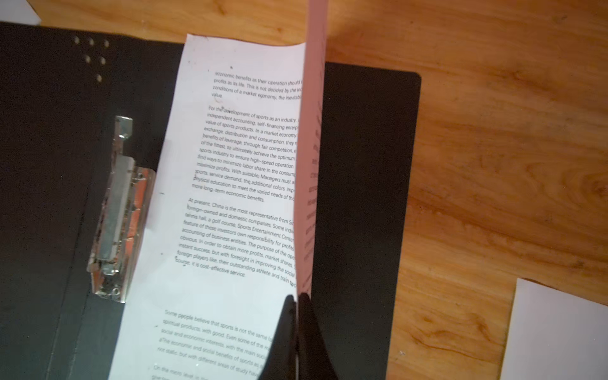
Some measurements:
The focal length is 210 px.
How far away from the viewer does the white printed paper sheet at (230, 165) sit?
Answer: 170mm
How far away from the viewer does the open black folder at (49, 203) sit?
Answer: 180mm
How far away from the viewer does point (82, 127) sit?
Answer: 184mm
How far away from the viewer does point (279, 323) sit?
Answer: 76mm
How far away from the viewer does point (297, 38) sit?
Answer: 177mm
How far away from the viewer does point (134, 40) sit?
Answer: 188mm
